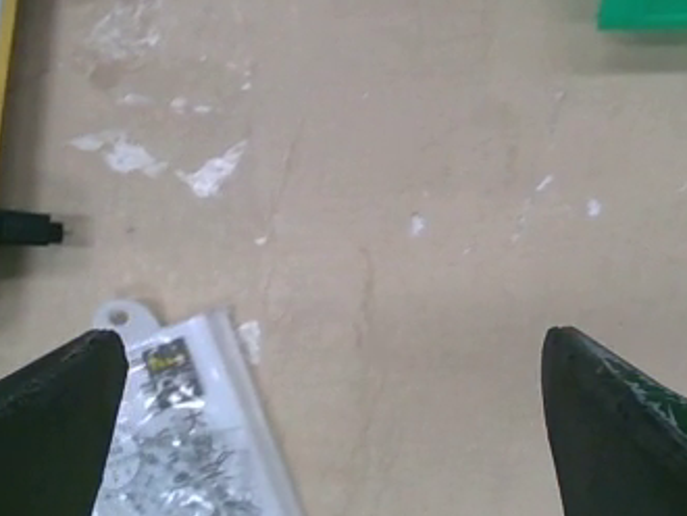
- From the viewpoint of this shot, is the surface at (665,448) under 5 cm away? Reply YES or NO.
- NO.
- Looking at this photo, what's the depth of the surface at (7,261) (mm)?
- 344 mm.
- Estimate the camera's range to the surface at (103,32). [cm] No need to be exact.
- 34 cm.
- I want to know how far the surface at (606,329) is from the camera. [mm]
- 321 mm.
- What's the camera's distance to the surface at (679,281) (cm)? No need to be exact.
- 32 cm.
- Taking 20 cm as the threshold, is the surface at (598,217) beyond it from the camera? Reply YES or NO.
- YES.
